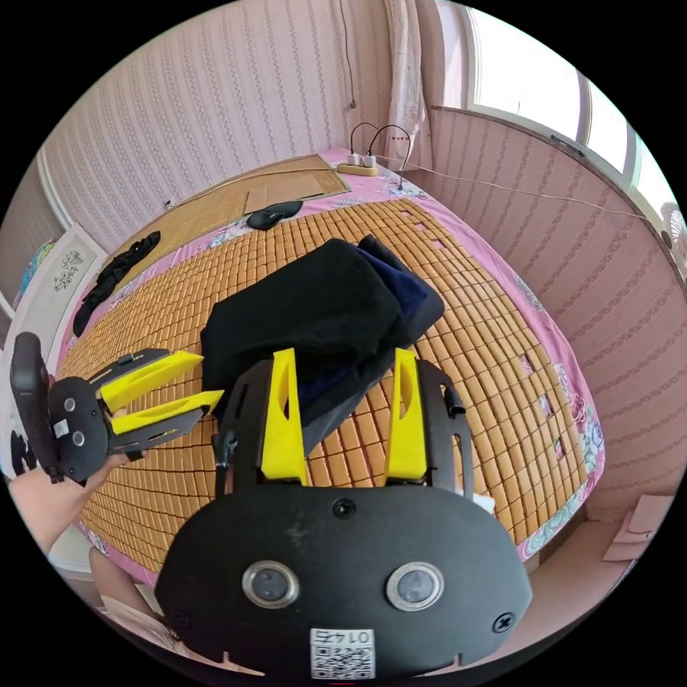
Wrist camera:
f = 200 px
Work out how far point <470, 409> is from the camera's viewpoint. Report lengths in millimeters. Roughly 235 mm
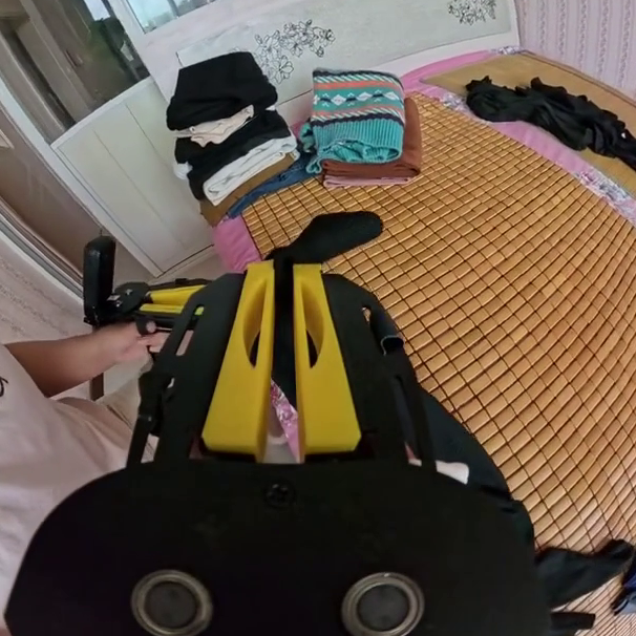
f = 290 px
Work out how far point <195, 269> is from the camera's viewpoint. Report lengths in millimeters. Roughly 1527 mm
